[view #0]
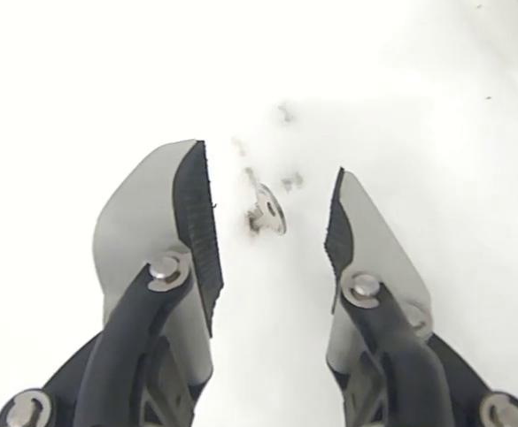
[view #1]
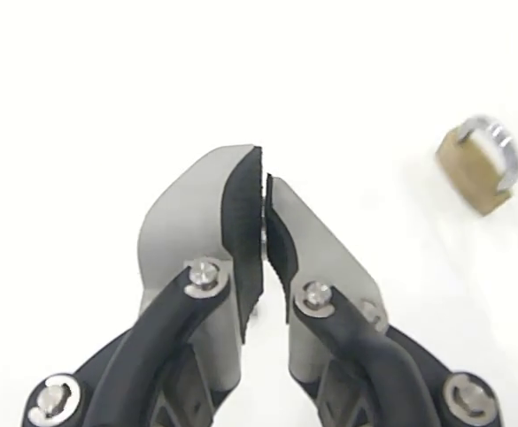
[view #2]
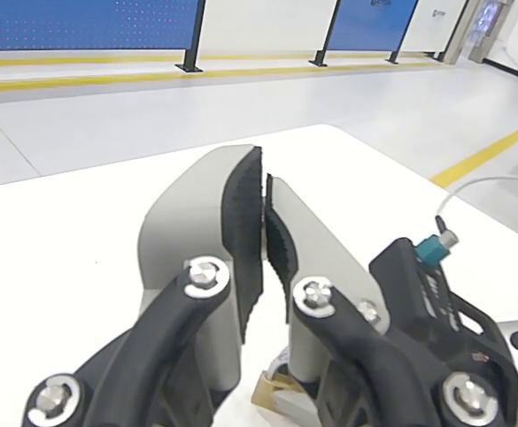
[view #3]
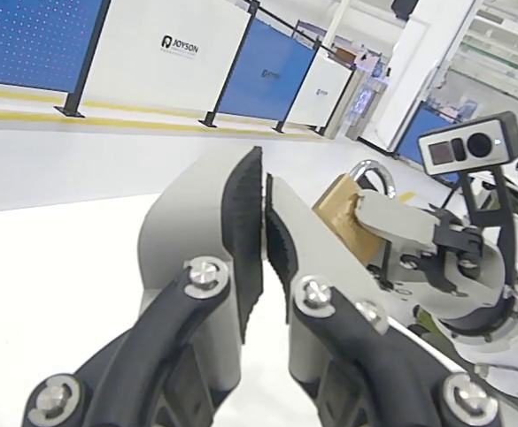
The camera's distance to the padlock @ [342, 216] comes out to 22.7 cm.
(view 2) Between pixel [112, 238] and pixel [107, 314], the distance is 9.5 cm.
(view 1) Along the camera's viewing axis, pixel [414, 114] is 25.2 cm out.
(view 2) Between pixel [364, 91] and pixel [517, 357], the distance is 323.3 cm.
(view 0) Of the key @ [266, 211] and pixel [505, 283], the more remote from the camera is the key @ [266, 211].
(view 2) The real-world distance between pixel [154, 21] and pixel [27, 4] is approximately 69.5 cm.
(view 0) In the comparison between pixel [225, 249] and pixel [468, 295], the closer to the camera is pixel [468, 295].
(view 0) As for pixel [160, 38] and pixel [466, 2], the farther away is pixel [160, 38].
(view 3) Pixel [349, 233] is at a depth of 22.7 cm.
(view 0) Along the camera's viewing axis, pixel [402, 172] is 15.6 cm out.
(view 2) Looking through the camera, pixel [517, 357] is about 25.2 cm away.
